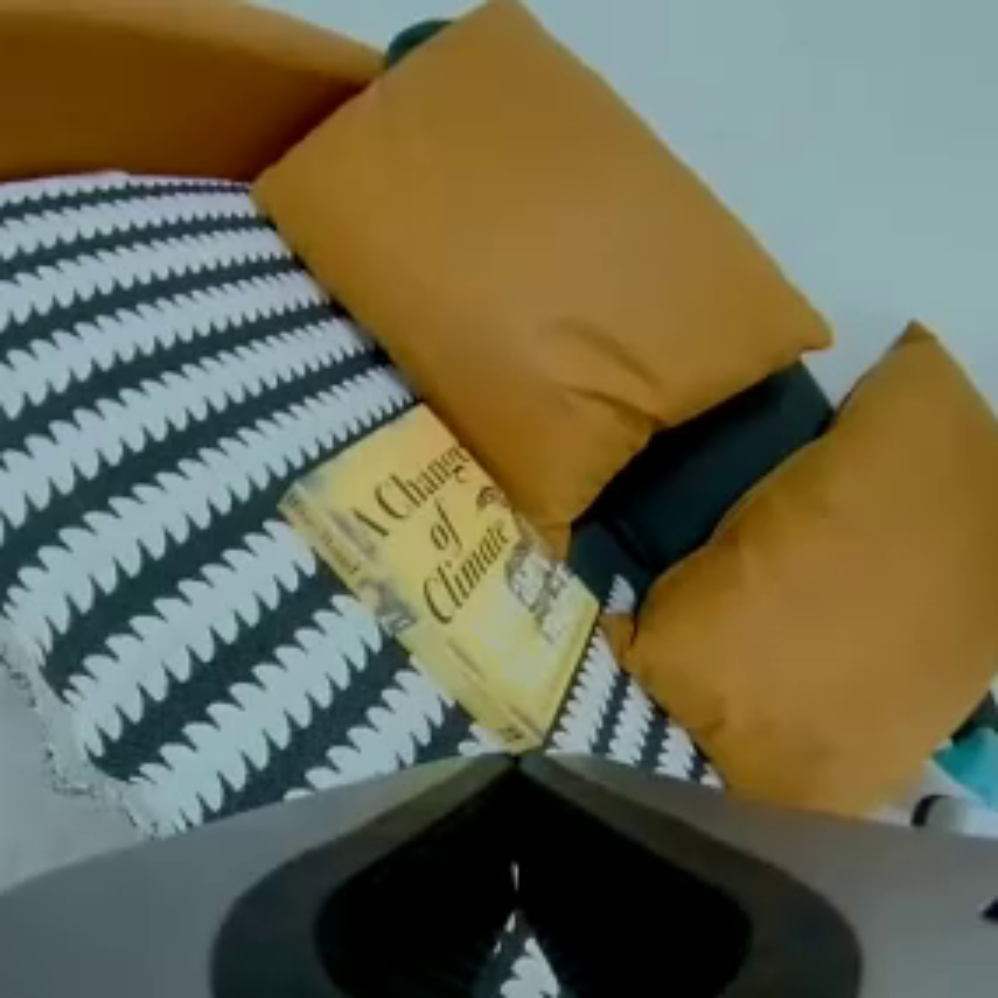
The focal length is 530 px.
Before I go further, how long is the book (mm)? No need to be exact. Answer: Roughly 235 millimetres
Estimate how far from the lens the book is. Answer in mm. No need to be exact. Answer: Roughly 360 millimetres
